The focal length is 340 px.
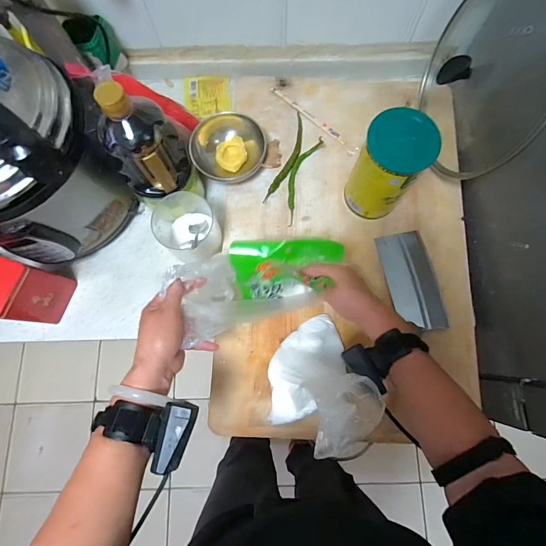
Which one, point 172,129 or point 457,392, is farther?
point 172,129

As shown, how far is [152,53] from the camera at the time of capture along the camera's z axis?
0.673 meters

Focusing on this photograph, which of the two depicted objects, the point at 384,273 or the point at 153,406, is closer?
the point at 153,406

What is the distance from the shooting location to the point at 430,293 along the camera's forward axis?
59.7 cm

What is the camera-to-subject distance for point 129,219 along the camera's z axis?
2.176ft

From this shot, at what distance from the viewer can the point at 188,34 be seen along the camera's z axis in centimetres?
63.7

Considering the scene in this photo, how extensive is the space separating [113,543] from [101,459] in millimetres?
75

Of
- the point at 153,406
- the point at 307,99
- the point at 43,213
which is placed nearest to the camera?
the point at 153,406

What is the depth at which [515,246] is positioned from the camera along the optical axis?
527mm

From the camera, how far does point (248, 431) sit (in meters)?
0.558

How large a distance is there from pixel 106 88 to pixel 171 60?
36.7 centimetres

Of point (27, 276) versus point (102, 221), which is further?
point (102, 221)

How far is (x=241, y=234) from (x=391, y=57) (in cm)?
47.5

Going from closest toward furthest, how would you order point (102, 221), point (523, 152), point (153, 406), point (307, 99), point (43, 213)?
1. point (153, 406)
2. point (523, 152)
3. point (43, 213)
4. point (102, 221)
5. point (307, 99)

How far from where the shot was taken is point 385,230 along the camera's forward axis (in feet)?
2.063

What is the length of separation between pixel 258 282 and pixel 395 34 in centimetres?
56.7

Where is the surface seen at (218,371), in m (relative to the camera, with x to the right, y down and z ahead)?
(-0.091, 0.166, 0.579)

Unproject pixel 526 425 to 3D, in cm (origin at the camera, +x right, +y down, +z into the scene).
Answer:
(39.6, 23.8, 53.1)

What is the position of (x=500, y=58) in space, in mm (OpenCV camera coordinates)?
(354, -334, 508)

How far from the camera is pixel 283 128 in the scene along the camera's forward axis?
26.54 inches

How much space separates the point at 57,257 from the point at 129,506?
0.403m

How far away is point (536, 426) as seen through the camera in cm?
51.3

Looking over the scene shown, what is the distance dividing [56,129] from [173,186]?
0.544 feet
